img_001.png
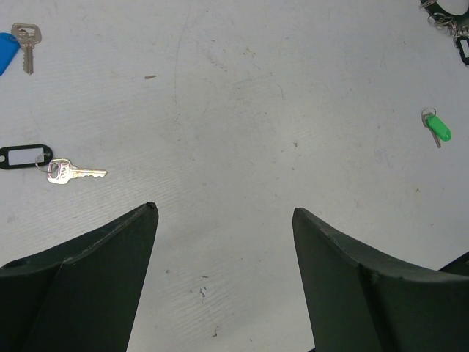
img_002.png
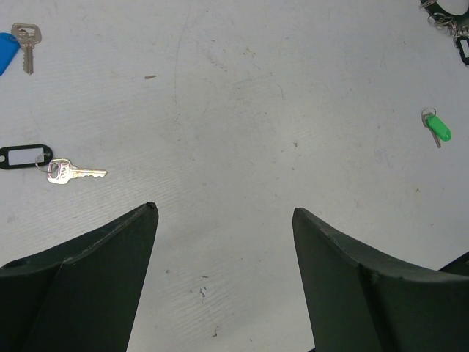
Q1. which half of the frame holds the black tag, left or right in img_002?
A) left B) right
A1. A

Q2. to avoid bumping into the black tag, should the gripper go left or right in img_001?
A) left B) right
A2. B

